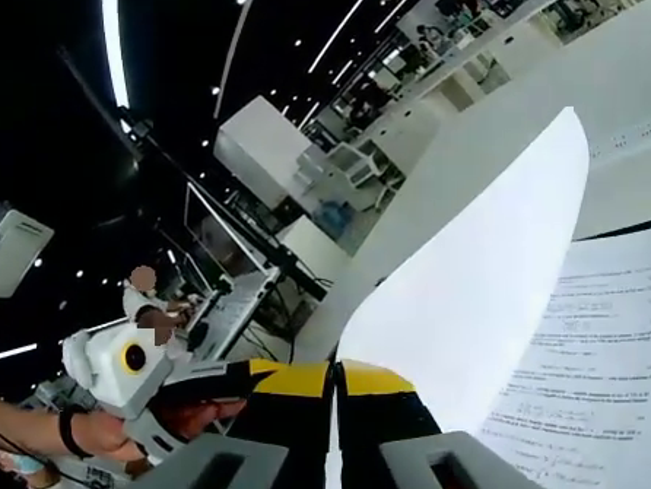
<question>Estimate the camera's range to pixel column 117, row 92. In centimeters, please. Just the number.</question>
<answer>176.7</answer>
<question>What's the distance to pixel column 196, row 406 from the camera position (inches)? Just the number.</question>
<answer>9.6</answer>
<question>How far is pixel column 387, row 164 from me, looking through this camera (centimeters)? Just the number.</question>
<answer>328.1</answer>
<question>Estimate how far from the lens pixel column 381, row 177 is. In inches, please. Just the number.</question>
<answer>133.2</answer>
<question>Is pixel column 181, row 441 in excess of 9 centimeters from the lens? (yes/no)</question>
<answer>yes</answer>
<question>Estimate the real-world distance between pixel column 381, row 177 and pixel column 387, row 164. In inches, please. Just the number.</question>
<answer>6.8</answer>
